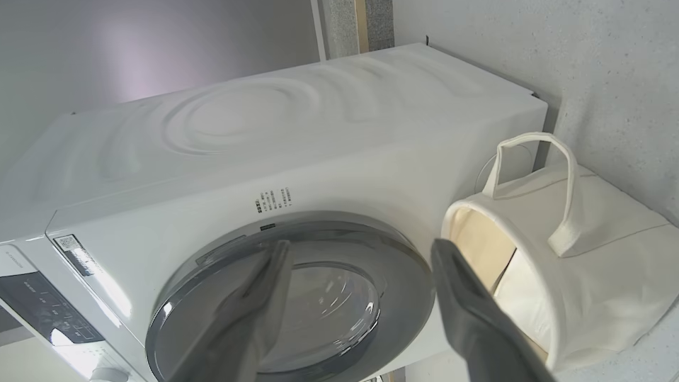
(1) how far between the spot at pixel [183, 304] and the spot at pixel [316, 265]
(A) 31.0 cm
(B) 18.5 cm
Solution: (B)
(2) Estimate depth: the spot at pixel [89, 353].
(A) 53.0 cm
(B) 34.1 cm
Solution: (A)
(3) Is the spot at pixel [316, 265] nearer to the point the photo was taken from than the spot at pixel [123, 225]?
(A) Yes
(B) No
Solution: (B)
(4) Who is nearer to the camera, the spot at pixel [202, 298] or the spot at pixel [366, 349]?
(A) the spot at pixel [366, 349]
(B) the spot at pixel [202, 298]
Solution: (B)
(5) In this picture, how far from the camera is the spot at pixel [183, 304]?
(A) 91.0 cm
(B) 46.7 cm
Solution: (B)
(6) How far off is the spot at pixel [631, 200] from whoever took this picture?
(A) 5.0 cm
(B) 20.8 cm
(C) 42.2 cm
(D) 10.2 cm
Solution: (C)
